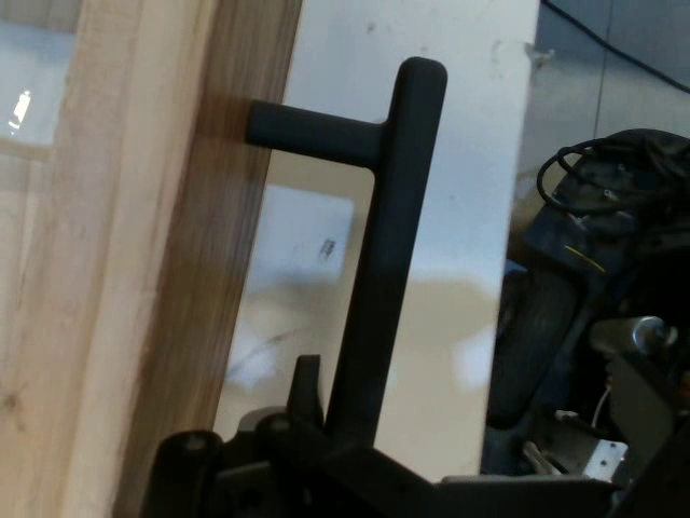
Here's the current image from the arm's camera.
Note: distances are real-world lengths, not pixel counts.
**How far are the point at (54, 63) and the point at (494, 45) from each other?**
~6.9 inches

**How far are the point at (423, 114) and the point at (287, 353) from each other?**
~4.6 inches

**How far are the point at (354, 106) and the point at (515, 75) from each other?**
~2.5 inches

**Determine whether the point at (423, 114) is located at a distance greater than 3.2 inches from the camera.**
yep

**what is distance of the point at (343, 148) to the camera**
~7.0 inches

